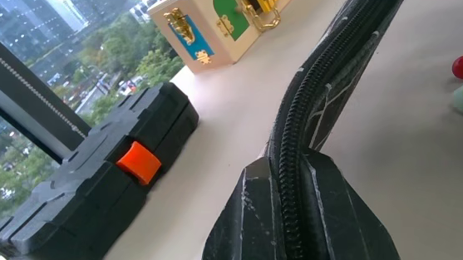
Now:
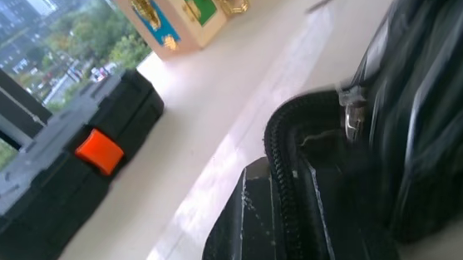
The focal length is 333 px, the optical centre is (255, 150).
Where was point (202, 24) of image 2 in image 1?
[235, 39]
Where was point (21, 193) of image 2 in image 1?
[66, 200]
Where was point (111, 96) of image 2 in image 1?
[150, 109]
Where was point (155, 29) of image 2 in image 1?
[189, 44]
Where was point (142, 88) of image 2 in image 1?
[179, 101]
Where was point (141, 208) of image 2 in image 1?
[180, 218]
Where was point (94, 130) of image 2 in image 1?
[134, 142]
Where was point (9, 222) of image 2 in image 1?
[56, 228]
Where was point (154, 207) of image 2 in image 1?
[193, 217]
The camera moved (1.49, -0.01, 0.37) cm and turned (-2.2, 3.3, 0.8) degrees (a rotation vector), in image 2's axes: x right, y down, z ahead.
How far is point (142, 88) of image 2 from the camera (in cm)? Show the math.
Same point in image 1: (179, 101)
Lens distortion: small
Without the rotation = (179, 101) rotated by (2.2, -3.3, -0.8) degrees = (157, 88)
Parallax in x = 157 - 142 = 15 px
Pixels from centre = 157 - 255 = -98 px
Depth = (focal length × move right - pixels from centre × move ahead) / parallax = (333 × 1.49 - (-98) × 0.37) / 15 = (496.17 - (-36.26)) / 15 = 532.43 / 15 = 35.5 cm
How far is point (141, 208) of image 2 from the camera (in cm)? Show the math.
Same point in image 1: (180, 218)
Lens distortion: small
Without the rotation = (180, 218) rotated by (2.2, -3.3, -0.8) degrees = (161, 207)
Parallax in x = 161 - 141 = 20 px
Pixels from centre = 161 - 255 = -94 px
Depth = (focal length × move right - pixels from centre × move ahead) / parallax = (333 × 1.49 - (-94) × 0.37) / 20 = (496.17 - (-34.78)) / 20 = 530.95 / 20 = 26.5 cm
